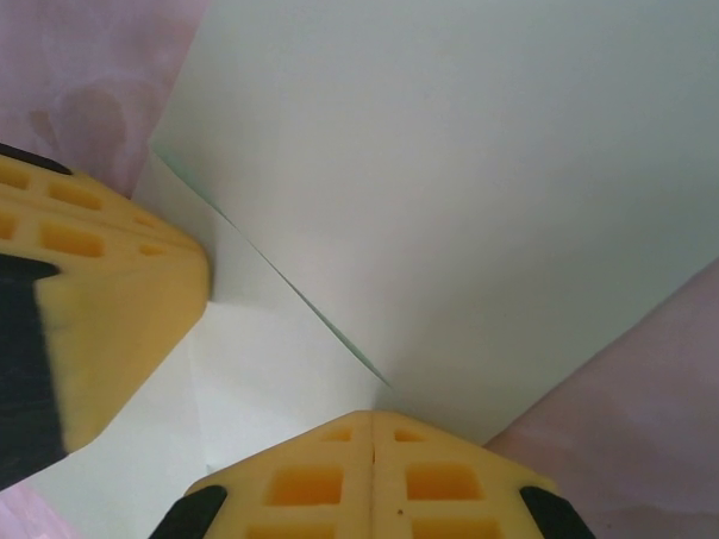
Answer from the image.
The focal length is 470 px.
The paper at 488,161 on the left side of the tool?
no
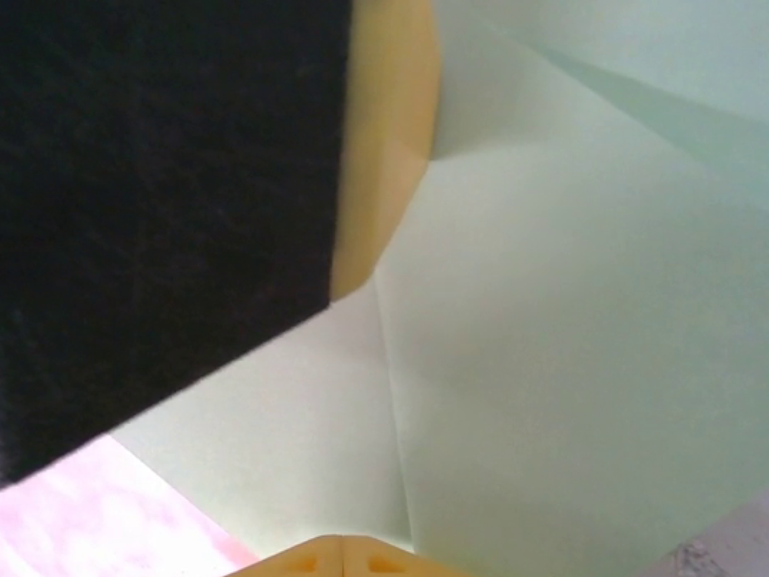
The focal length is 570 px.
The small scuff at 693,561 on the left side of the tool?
no
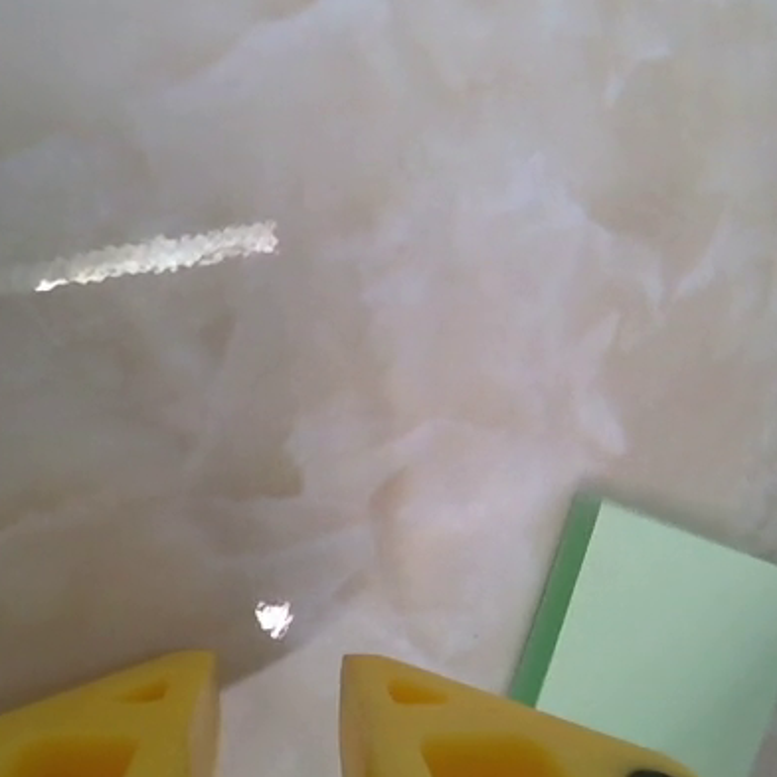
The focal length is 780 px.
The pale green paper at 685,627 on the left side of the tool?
no
